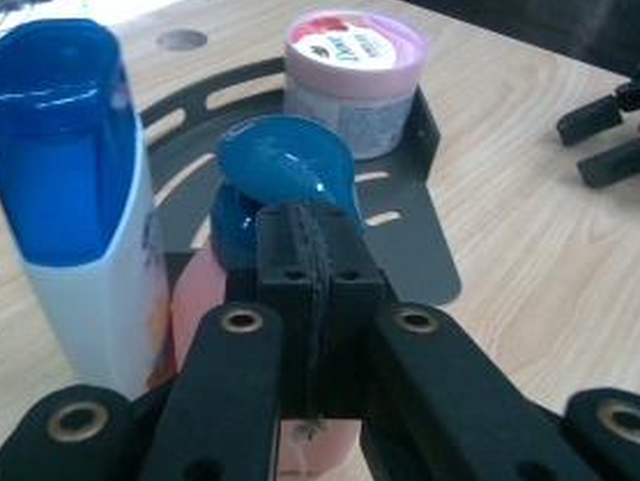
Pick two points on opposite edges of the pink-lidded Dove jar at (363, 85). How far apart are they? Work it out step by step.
Actual size ≈ 8.8 cm
Edges: (287, 60), (411, 101)
Size in the image = √((411 − 287)² + (101 − 60)²) = 131 px
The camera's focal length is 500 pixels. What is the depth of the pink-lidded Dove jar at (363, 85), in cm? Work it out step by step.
Distance = focal length × actual size ÷ size in the image = 500 × 8.8 ÷ 131 = 33.6 cm
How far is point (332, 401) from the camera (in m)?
0.09
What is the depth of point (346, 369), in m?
0.08
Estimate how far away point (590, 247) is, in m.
0.30
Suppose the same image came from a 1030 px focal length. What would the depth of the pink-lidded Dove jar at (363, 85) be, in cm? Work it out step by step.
Distance = focal length × actual size ÷ size in the image = 1030 × 8.8 ÷ 131 = 69.2 cm
